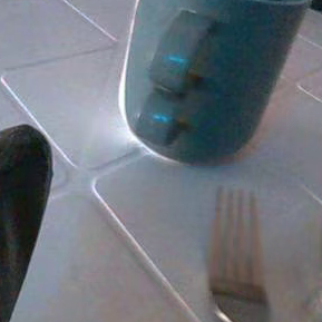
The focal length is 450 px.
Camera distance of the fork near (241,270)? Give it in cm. About 17.9 cm.
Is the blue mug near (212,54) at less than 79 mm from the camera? no
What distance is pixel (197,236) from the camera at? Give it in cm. It's roughly 18.8 cm from the lens.
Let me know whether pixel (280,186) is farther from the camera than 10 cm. yes
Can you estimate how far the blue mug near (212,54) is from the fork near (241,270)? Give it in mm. Close to 88 mm.
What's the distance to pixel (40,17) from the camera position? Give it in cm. It's 33.3 cm away.
